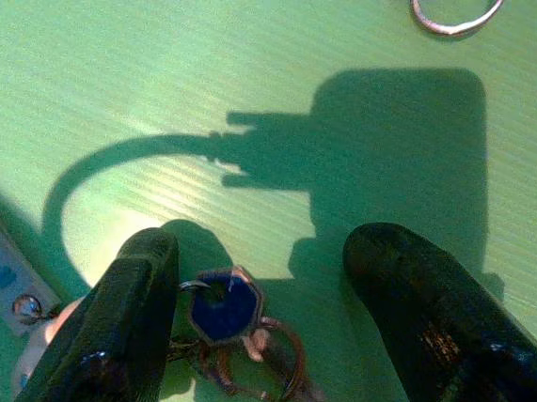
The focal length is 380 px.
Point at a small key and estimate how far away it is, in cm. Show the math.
Pixel: (225, 312)
Edges: (189, 312), (263, 299)
Size in the image = sqrt((263 - 189)^2 + (312 - 299)^2) = 75 px
True size: about 2.0 cm
Depth = focal length * true size / size in the image = 380 * 2.0 / 75 = 10.1 cm
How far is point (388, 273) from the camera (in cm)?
7.9
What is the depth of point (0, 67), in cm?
10.8
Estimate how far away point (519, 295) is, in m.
0.11
